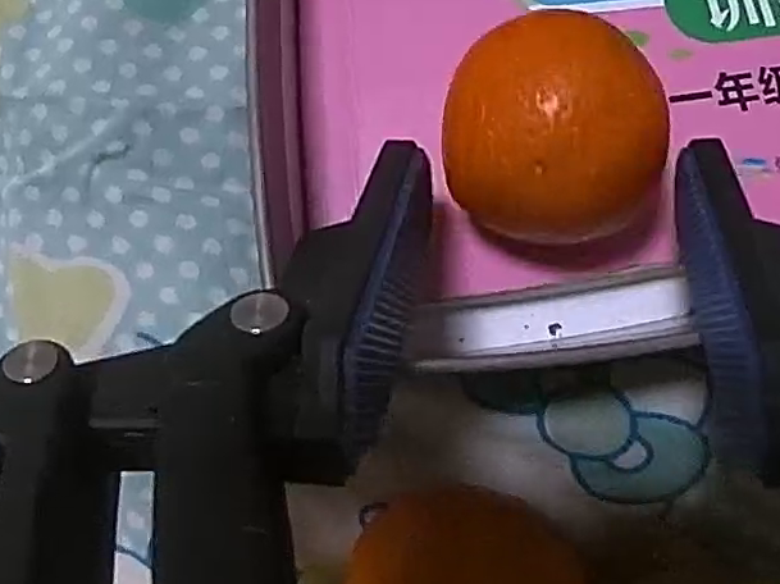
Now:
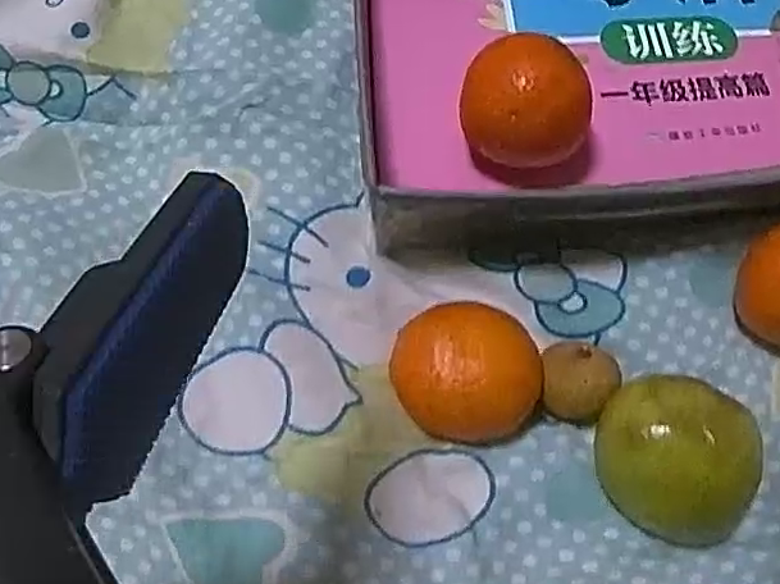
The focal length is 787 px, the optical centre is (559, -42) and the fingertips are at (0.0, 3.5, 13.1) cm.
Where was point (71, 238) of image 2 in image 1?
out of view
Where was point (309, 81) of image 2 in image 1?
[199, 102]
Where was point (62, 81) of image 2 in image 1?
out of view
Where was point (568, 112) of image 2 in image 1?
[624, 149]
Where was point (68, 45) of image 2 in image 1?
out of view
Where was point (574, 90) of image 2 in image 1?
[633, 108]
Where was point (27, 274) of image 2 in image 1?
out of view
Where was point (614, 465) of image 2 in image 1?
out of view
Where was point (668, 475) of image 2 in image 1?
out of view
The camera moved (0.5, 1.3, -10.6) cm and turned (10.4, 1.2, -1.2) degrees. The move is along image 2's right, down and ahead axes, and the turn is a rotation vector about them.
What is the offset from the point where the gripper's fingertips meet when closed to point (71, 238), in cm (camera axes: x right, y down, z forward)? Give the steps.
Match in image 1: out of view, so can't triangulate
Depth by eye ≈ 17.8 cm
Right of the camera ≈ -13.6 cm
Down from the camera ≈ 7.8 cm
From the fingertips = (right, down, depth) - fingertips = (-13.6, 7.8, 17.8) - (0.0, 3.5, 13.1) = (-13.6, 4.3, 4.7) cm
Would closing now pinch that exact spot? no
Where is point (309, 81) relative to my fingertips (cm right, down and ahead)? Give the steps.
Match in image 1: (199, 102)
Lens distortion: noticeable, but triangulation still works here
With the camera's turn undone = (199, 102) rotated by (-10.4, -1.2, 1.2) degrees = (155, 250)
Shift in y = 250 - 81 = 169 px
Pixels from centre = 250 - (-42) = 292 px
Depth = (focal length * move down - pixels from centre * move ahead) / shift = (787 * 1.3 - 292 * (-10.6)) / 169 = (1023.1 - (-3095.2)) / 169 = 4118.3 / 169 = 24.4 cm
Right of the camera ≈ -8.1 cm
Down from the camera ≈ 4.0 cm
From the fingertips = (right, down, depth) - fingertips = (-8.1, 4.0, 24.4) - (0.0, 3.5, 13.1) = (-8.1, 0.5, 11.3) cm
Would closing now pinch that exact spot? no
